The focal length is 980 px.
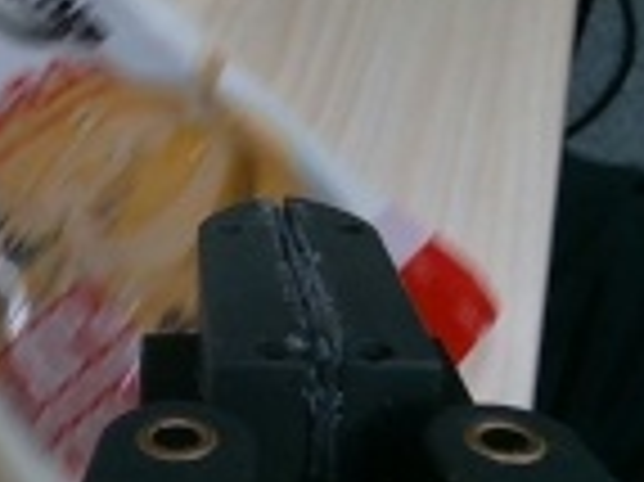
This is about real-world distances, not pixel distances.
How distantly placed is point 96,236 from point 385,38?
96 mm

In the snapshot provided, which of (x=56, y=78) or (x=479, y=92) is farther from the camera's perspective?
(x=479, y=92)

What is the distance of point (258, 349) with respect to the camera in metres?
0.079

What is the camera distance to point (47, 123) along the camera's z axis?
0.556 feet

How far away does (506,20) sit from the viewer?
0.800 feet

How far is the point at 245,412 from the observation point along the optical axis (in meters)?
0.076

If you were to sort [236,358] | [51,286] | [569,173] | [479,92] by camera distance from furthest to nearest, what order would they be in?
[569,173]
[479,92]
[51,286]
[236,358]

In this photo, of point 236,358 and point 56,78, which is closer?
point 236,358

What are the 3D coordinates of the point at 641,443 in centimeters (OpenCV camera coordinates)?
(8.4, 5.4, 27.5)

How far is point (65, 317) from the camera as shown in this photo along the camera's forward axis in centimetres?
15.8

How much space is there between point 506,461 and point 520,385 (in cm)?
13.1

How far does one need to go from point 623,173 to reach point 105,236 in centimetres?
21.2

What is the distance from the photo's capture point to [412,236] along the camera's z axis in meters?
0.203

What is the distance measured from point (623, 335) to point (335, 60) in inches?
4.87

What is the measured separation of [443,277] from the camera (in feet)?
0.603

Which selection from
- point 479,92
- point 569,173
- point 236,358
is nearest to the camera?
point 236,358

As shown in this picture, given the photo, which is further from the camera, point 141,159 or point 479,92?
point 479,92

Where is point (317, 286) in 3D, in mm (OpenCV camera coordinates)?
(-1, 4, 89)

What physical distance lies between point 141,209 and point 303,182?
38mm

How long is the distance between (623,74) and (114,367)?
1.064 m

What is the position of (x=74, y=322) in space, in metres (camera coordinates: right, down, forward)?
(-0.041, 0.013, 0.158)

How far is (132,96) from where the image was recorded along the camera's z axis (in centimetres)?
18.2

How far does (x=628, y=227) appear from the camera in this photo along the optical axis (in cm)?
30.8
